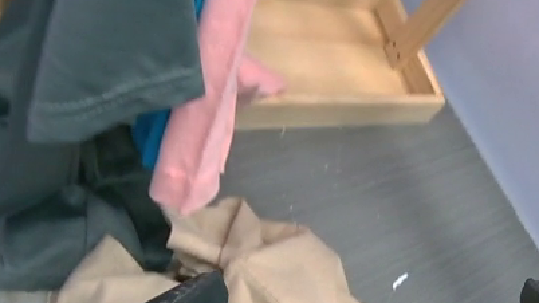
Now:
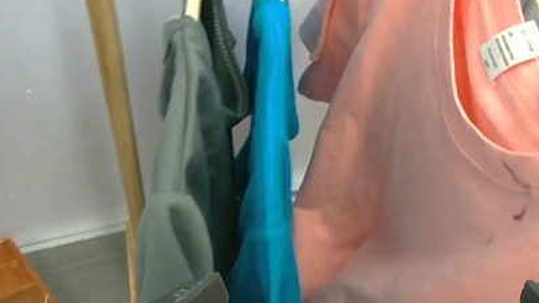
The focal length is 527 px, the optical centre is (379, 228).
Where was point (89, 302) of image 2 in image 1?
out of view
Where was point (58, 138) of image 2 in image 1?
out of view
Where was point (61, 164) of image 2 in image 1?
out of view
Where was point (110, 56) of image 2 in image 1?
out of view
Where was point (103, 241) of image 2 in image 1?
out of view
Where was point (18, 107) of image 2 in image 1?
out of view
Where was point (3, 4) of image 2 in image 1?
out of view
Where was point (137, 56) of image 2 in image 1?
out of view
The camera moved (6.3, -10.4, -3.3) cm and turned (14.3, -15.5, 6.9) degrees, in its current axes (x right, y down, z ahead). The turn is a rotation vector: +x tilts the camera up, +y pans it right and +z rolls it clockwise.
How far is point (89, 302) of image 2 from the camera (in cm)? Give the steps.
Same point in image 1: out of view, so can't triangulate
Estimated depth ≈ 68.1 cm
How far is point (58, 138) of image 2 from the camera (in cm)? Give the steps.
Same point in image 1: out of view, so can't triangulate
Estimated depth ≈ 63.9 cm
